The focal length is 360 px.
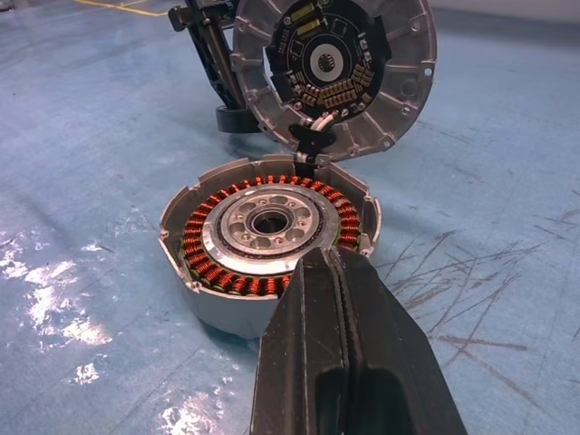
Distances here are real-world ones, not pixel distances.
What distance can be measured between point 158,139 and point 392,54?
0.20 meters

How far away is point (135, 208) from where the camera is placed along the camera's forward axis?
0.22 metres

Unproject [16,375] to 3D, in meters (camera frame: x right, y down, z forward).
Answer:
(-0.105, 0.062, 0.140)

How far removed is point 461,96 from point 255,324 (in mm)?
286

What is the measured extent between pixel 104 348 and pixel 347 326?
0.12m

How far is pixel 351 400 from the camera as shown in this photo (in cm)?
6.4

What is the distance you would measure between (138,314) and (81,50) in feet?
1.60

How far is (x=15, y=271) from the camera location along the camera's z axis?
0.600ft

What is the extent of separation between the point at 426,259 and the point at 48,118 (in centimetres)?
34.3

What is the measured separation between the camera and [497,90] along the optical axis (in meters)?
0.32

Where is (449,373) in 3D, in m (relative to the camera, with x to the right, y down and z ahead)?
(0.061, 0.058, 0.132)

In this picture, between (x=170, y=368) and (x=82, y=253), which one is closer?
(x=170, y=368)

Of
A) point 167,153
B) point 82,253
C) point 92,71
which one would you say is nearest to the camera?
point 82,253

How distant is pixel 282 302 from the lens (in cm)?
7.9

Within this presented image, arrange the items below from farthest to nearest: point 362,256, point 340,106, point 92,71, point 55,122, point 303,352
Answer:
point 92,71 → point 55,122 → point 340,106 → point 362,256 → point 303,352

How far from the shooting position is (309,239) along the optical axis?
14.8 centimetres

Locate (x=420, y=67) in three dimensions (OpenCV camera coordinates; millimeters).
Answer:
(53, -59, 140)

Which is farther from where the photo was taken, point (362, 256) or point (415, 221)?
point (415, 221)

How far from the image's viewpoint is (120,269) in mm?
181

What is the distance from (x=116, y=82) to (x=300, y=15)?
1.011 ft

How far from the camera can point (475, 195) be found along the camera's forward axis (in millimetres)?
209

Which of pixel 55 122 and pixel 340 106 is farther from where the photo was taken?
pixel 55 122

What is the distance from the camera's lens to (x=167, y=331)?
0.15 m
